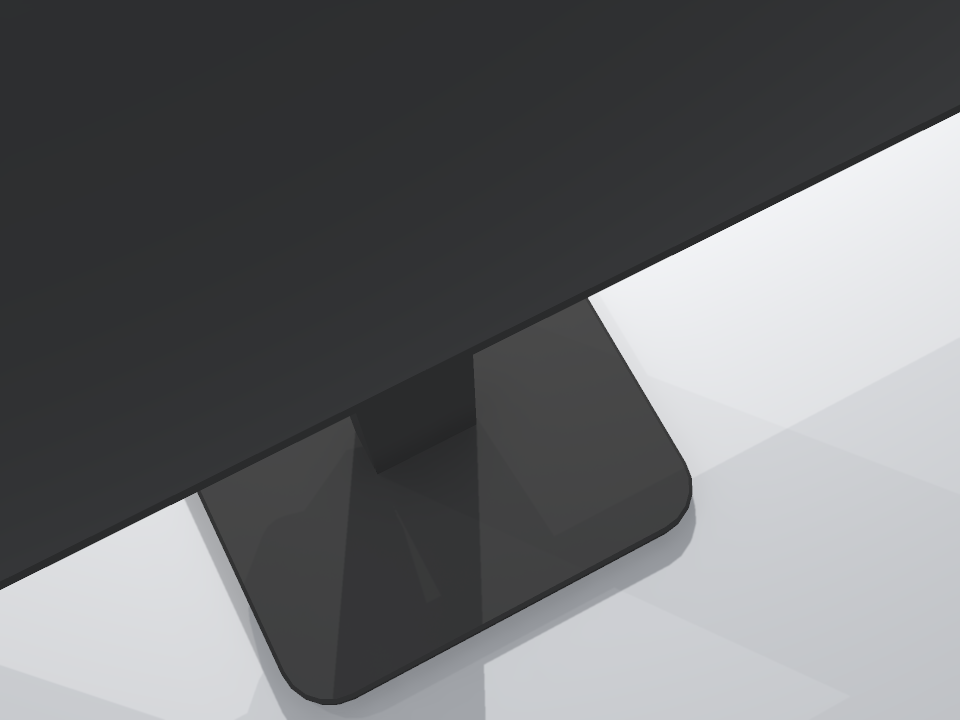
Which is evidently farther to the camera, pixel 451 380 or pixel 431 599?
pixel 431 599

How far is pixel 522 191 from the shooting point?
40.2 centimetres

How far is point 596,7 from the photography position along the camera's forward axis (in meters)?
0.326

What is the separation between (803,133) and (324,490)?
0.959 ft

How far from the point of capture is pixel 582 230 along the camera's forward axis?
0.457 meters

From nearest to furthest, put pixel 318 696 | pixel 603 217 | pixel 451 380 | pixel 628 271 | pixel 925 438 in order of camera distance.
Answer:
pixel 603 217 → pixel 628 271 → pixel 451 380 → pixel 318 696 → pixel 925 438

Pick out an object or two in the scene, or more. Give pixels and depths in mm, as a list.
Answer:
- monitor (378,254): 391 mm

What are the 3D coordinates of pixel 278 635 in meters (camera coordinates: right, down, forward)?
(-0.095, 0.130, 0.618)

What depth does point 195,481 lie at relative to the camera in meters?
0.490

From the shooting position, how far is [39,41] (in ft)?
0.781

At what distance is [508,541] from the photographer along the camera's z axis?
63.1 centimetres

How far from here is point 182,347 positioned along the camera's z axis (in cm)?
38.2

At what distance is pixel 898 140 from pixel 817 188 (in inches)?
6.16

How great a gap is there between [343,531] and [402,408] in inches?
3.75

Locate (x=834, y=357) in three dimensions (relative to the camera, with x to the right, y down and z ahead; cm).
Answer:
(18.2, -0.1, 67.1)

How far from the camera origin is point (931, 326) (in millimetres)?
676

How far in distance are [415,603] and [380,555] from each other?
29 mm

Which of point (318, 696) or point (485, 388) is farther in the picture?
point (485, 388)
